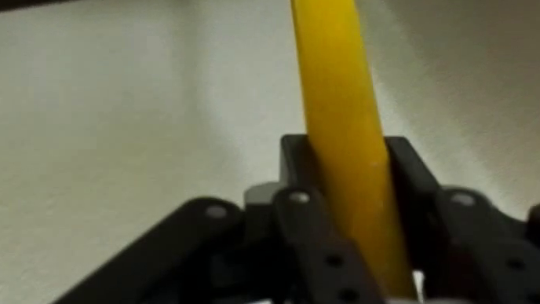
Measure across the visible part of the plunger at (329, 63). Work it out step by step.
Real span ≈ 2.0 cm
Opposite edges: (299, 70), (365, 56)
Span in pixels = √((365 − 299)² + (70 − 56)²) = 67 px
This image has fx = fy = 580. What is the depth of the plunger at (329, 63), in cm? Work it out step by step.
Depth = focal length × real span / span in pixels = 580 × 2.0 / 67 = 17.3 cm
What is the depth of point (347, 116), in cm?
15.5
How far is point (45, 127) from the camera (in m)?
0.719
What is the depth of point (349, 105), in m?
0.157
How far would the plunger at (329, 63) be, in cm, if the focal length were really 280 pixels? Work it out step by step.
Depth = focal length × real span / span in pixels = 280 × 2.0 / 67 = 8.4 cm
